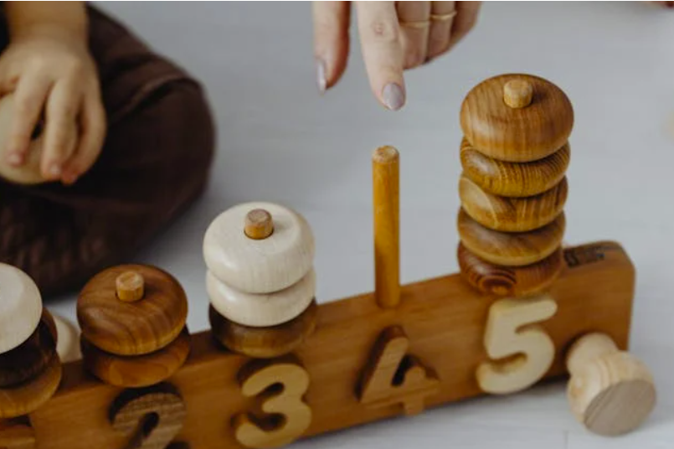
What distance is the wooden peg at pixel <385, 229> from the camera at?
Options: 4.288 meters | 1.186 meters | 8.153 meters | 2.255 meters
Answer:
1.186 meters
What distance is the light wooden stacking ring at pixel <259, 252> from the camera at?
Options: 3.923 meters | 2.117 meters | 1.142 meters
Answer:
1.142 meters
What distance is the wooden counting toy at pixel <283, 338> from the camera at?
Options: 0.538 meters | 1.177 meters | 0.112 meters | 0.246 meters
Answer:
1.177 meters
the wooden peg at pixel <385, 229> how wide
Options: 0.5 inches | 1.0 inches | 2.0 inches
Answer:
0.5 inches
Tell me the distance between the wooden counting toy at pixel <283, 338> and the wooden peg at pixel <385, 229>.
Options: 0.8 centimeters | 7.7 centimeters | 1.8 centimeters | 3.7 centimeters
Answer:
7.7 centimeters
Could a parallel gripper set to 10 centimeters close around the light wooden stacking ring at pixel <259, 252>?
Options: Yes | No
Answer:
Yes
